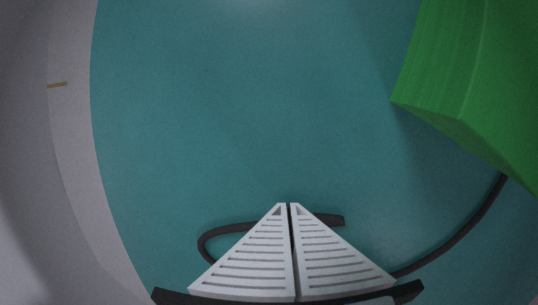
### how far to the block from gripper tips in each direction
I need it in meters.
0.035 m to the right / 0.078 m up / 0.052 m back

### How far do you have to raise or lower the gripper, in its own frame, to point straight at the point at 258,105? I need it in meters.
0.055 m up

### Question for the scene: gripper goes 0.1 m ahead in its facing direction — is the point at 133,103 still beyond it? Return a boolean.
false

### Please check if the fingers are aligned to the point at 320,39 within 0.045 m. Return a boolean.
false

